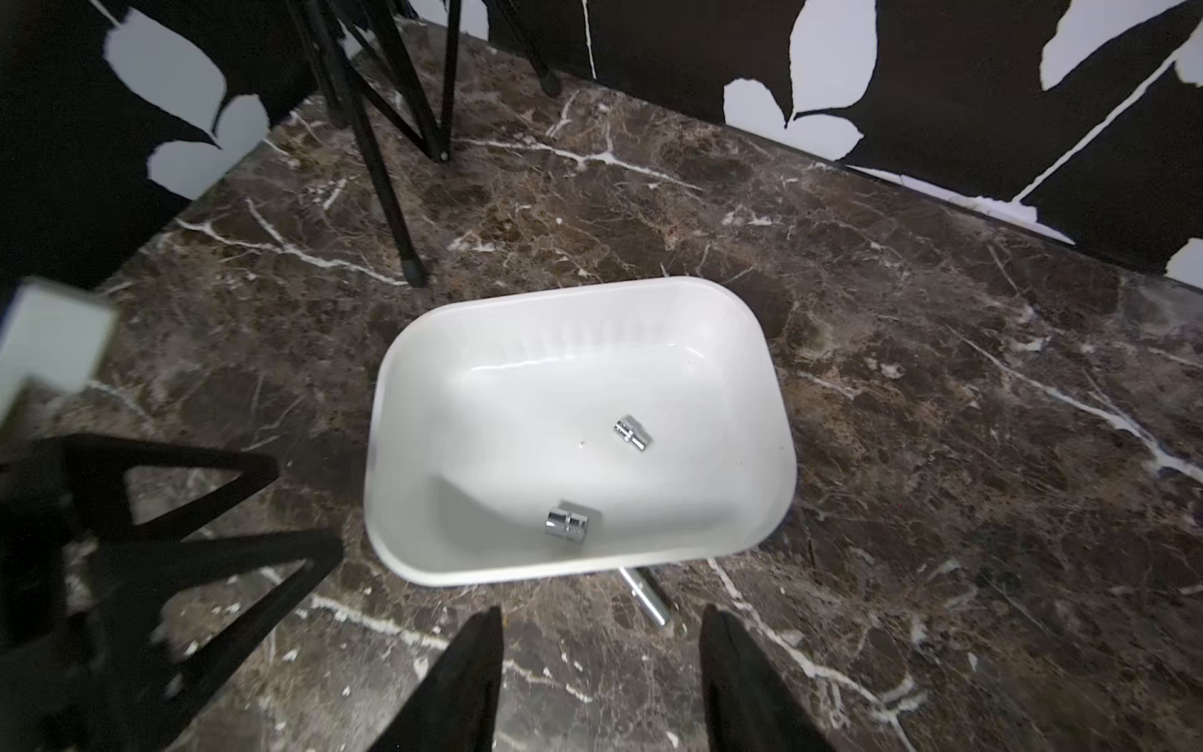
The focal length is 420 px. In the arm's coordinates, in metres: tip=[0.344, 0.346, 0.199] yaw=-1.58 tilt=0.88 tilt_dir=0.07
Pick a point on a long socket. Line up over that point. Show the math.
Long socket: at (646, 596)
Going straight down, the gripper lands at: (625, 598)
Offset right in the image ≈ 0.014 m
Offset up in the image ≈ 0.001 m
Image right, in the arm's axes = (cos(yaw), sin(yaw)) = (cos(-1.58), sin(-1.58)) = (-0.009, -1.000)
Image up, in the arm's axes = (-sin(yaw), cos(yaw)) = (1.000, -0.009)
Move = offset right * image right + offset up * image up = 0.014 * (-0.009, -1.000) + 0.001 * (1.000, -0.009) = (0.001, -0.014) m
New position = tip + move = (0.344, 0.346) + (0.001, -0.014) = (0.345, 0.332) m
Distance to move = sqrt(0.001^2 + (-0.014)^2) = 0.014 m
Lined up before the move (within 0.02 m)? 0.014 < 0.02, so yes
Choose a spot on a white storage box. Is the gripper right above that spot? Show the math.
White storage box: at (455, 365)
Going straight down, the gripper lands at: (625, 598)
Offset right in the image ≈ -0.121 m
Offset up in the image ≈ 0.145 m
Image right, in the arm's axes = (cos(yaw), sin(yaw)) = (cos(-1.58), sin(-1.58)) = (-0.009, -1.000)
Image up, in the arm's axes = (-sin(yaw), cos(yaw)) = (1.000, -0.009)
Move = offset right * image right + offset up * image up = -0.121 * (-0.009, -1.000) + 0.145 * (1.000, -0.009) = (0.146, 0.120) m
New position = tip + move = (0.344, 0.346) + (0.146, 0.120) = (0.490, 0.466) m
Distance to move = sqrt(0.146^2 + 0.120^2) = 0.189 m
Lined up (within 0.02 m)? 0.189 >= 0.02, so no
